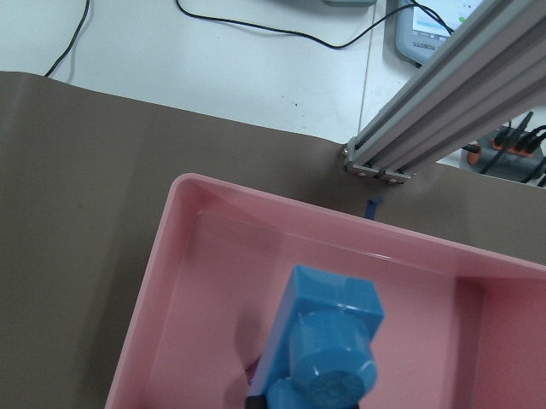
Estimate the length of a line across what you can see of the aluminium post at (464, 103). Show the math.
Physical size ≈ 6.7 cm
Endpoints: (424, 65), (492, 130)
Size in the image = √((492 - 424)² + (130 - 65)²) = 94 px
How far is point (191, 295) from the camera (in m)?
0.372
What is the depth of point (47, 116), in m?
0.389
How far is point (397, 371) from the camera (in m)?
0.382
